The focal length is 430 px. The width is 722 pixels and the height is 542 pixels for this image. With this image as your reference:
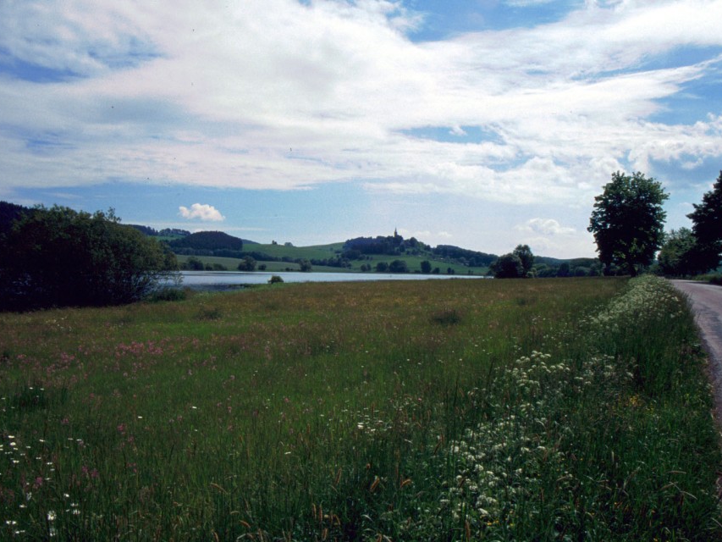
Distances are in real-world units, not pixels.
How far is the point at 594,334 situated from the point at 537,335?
1802mm

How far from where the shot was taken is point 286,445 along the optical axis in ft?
15.9

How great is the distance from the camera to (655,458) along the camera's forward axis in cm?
383

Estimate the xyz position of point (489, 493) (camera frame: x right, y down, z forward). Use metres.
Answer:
(0.89, 1.54, 2.96)

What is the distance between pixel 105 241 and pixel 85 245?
1.36 metres

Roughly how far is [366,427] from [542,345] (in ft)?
17.6

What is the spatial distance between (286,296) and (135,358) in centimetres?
2350

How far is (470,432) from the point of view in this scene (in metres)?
3.82

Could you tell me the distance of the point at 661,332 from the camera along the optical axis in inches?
339

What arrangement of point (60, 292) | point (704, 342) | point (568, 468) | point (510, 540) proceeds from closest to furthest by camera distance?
point (510, 540) → point (568, 468) → point (704, 342) → point (60, 292)

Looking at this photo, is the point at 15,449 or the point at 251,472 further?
the point at 15,449

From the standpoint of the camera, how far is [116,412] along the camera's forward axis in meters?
6.85

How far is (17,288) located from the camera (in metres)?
28.5

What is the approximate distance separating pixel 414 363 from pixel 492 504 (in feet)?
21.9

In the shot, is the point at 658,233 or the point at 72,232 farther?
the point at 658,233

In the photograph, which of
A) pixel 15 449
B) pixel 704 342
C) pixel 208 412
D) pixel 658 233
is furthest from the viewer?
pixel 658 233

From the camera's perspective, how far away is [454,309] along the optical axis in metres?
19.9

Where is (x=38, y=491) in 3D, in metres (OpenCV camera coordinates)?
(-2.91, 1.99, 3.82)

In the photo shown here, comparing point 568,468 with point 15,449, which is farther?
point 15,449

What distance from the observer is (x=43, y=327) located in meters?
16.8

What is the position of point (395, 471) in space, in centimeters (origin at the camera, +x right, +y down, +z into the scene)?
(26, 153, 327)

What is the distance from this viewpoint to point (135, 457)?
4869mm

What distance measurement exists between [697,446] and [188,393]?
7627 millimetres
